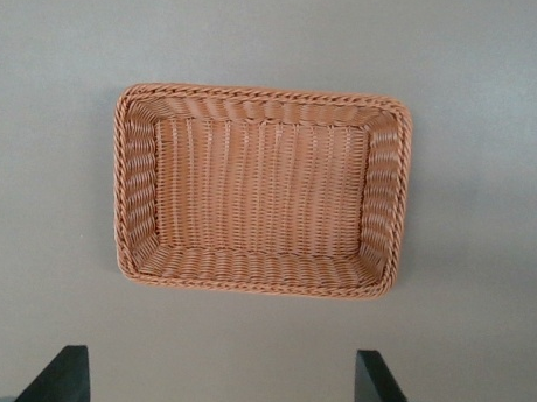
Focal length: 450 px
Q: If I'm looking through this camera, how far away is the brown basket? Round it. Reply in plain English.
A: Seen from the camera, the brown basket lies at a depth of 0.60 meters.
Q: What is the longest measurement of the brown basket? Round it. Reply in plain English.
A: The overall length of the brown basket works out to 0.34 meters.
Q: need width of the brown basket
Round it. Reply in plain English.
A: For the brown basket, the width is 0.24 meters.
